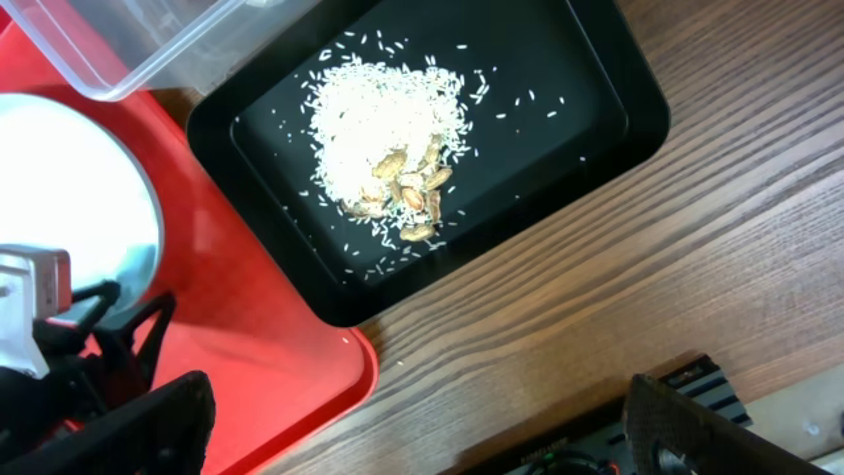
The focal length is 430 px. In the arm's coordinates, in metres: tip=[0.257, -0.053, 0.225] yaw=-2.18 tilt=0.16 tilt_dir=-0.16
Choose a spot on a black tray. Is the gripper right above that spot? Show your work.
Black tray: pixel (558, 48)
Going straight down, the gripper lands at: (442, 196)
Offset right in the image ≈ 0.076 m
Offset up in the image ≈ 0.101 m
Image right, in the arm's axes = (cos(yaw), sin(yaw)) = (cos(-2.18), sin(-2.18)) = (-0.572, -0.820)
Image up, in the arm's axes = (-sin(yaw), cos(yaw)) = (0.820, -0.572)
Move = offset right × image right + offset up × image up = 0.076 × (-0.572, -0.820) + 0.101 × (0.820, -0.572) = (0.039, -0.120) m
New position = tip + move = (0.257, -0.053) + (0.039, -0.120) = (0.296, -0.173) m
Distance to move = √(0.039² + (-0.120)²) = 0.126 m
Lined up (within 0.02 m)? 0.126 ≥ 0.02, so no
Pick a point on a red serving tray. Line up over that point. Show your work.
Red serving tray: pixel (292, 367)
Going straight down, the gripper lands at: (442, 196)
Offset right in the image ≈ -0.129 m
Offset up in the image ≈ -0.157 m
Image right, in the arm's axes = (cos(yaw), sin(yaw)) = (cos(-2.18), sin(-2.18)) = (-0.572, -0.820)
Image up, in the arm's axes = (-sin(yaw), cos(yaw)) = (0.820, -0.572)
Move = offset right × image right + offset up × image up = -0.129 × (-0.572, -0.820) + (-0.157) × (0.820, -0.572) = (-0.055, 0.196) m
New position = tip + move = (0.257, -0.053) + (-0.055, 0.196) = (0.202, 0.143) m
Distance to move = √((-0.055)² + 0.196²) = 0.204 m
Lined up to begin with (within 0.02 m)? 0.204 ≥ 0.02, so no
